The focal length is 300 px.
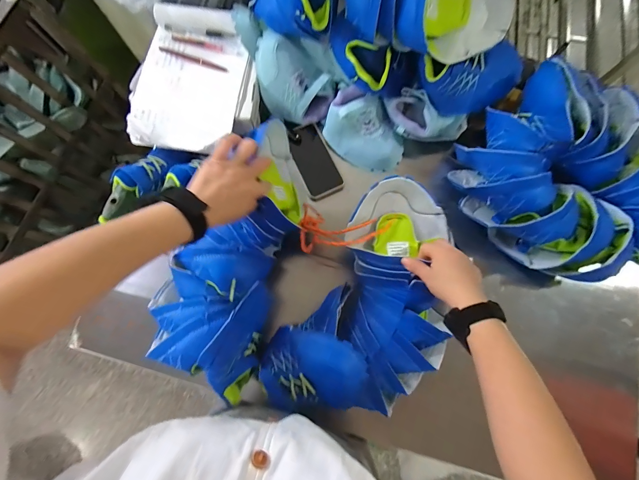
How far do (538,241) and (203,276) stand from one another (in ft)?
1.771

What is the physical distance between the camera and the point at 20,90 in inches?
42.10

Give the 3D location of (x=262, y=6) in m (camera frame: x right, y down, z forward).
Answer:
(-0.103, -0.421, 0.547)

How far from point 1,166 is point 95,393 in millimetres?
958

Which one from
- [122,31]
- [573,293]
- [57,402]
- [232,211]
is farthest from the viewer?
[57,402]

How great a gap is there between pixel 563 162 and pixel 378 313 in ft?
1.455

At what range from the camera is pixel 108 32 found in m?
0.998

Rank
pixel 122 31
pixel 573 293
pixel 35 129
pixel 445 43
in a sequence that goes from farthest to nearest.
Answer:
pixel 122 31, pixel 35 129, pixel 573 293, pixel 445 43

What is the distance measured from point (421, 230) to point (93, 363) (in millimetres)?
1510

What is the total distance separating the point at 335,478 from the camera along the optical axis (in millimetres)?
222

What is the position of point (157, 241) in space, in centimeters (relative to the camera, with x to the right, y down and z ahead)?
(-17.3, 0.2, 32.4)

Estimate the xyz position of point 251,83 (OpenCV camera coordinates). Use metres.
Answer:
(-0.128, -0.296, 0.573)

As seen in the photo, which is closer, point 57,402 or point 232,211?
point 232,211

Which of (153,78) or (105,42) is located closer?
(153,78)

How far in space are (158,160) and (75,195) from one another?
0.742m

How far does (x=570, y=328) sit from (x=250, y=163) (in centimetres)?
62.7

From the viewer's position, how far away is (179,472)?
8.09 inches

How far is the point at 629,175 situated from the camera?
1.663ft

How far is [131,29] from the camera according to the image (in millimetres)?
993

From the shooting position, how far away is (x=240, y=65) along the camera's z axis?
0.577 m

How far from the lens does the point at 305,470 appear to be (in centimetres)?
22.7

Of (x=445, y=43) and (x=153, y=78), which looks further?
(x=153, y=78)

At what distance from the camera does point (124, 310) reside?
58.8cm
